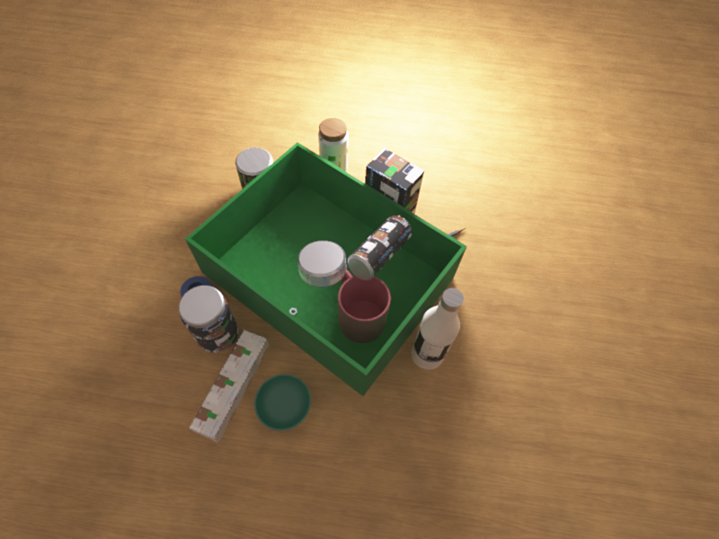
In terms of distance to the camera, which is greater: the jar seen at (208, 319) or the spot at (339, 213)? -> spot at (339, 213)
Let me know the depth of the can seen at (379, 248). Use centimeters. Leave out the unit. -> 81.8
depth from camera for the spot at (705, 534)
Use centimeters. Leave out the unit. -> 75.3
